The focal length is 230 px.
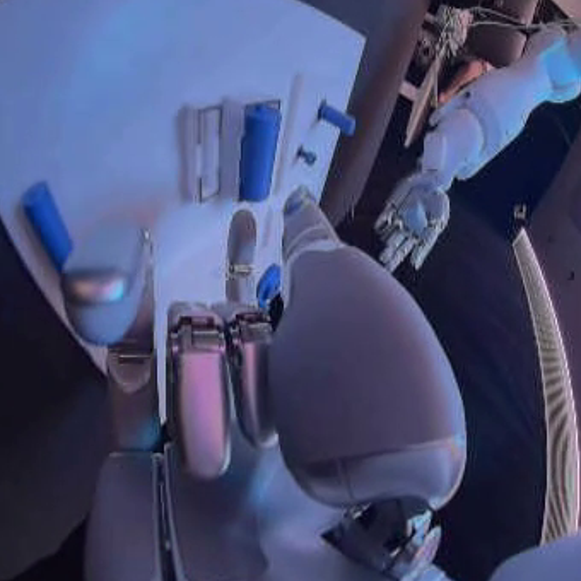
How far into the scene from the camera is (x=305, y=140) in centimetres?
24.5

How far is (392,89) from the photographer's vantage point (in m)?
0.465

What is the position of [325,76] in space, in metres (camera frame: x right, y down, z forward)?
(0.041, -0.193, 0.215)

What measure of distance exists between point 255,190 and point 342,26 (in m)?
0.193

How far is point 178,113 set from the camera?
11.3cm

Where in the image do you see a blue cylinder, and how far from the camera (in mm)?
[258, 149], 154 mm

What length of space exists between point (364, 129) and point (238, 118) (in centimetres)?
40.3

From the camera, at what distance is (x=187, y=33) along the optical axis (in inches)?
3.43

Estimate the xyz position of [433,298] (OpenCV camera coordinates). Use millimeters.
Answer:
(774, 39, 1116)

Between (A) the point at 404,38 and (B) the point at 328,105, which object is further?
(A) the point at 404,38

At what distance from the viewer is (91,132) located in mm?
75

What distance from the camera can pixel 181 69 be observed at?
98mm

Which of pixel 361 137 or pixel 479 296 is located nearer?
pixel 361 137

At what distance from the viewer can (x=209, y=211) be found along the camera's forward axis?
18.2 cm

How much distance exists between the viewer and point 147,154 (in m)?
0.110

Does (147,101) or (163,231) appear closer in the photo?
(147,101)

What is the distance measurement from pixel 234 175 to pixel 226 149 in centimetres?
2.1

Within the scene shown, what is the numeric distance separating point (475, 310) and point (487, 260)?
68.8 centimetres
